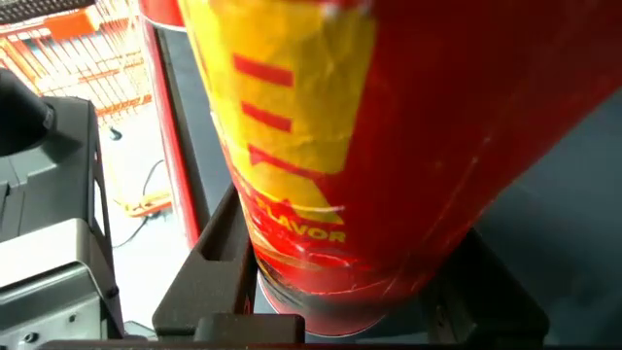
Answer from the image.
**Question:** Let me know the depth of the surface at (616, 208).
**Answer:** 18.3 centimeters.

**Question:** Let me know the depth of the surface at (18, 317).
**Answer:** 27.6 centimeters.

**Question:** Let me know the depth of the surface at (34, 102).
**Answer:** 35.5 centimeters.

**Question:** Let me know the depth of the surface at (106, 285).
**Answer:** 31.2 centimeters.

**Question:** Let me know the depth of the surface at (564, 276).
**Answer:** 16.3 centimeters.

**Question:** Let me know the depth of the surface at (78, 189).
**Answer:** 34.1 centimeters.

